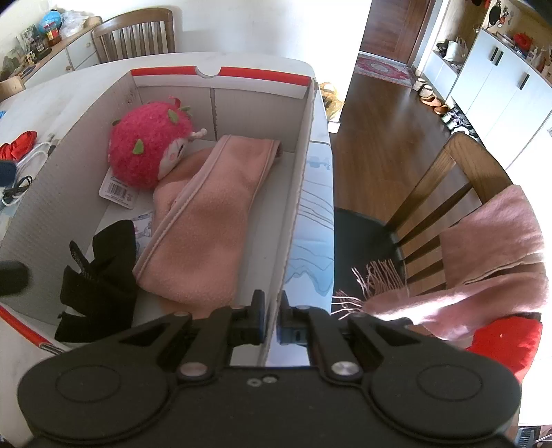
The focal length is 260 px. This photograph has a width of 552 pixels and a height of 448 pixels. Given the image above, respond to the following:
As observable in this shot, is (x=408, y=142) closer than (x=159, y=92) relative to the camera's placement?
No

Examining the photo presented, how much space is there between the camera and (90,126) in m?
0.176

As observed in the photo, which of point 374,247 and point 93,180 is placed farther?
point 374,247

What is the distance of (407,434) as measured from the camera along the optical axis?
0.032 meters

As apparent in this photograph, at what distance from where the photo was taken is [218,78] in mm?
211

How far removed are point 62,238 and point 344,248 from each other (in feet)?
1.727

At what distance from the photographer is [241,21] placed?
0.911m

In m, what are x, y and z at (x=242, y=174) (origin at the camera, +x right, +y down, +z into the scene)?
(-0.027, -0.051, 0.221)

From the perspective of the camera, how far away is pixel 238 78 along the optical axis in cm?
20.9

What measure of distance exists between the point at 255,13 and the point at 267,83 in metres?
1.127

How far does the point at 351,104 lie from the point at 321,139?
154.5 cm

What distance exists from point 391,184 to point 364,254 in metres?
0.879

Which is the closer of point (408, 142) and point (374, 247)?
point (374, 247)

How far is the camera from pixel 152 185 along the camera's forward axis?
0.232 m

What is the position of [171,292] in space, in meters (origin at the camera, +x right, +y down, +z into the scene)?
(-0.076, 0.045, 0.178)

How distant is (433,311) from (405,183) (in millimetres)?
1091

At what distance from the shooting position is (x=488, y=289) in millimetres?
277

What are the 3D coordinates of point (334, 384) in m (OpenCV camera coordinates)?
(0.014, 0.035, 0.051)

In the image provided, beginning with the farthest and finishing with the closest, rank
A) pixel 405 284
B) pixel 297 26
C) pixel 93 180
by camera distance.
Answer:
pixel 297 26 → pixel 405 284 → pixel 93 180

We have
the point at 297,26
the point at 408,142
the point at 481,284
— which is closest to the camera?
the point at 481,284

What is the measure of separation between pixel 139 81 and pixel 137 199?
0.131 meters

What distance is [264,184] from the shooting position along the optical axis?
261 millimetres

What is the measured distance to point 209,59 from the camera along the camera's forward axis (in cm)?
39.2
